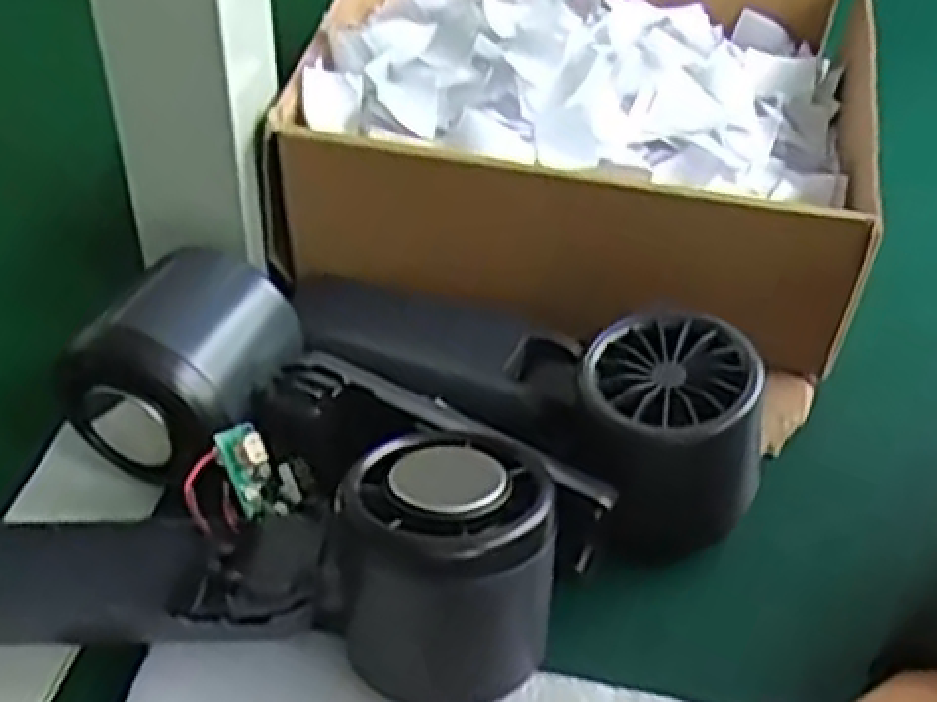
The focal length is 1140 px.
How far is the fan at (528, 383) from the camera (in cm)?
36.5
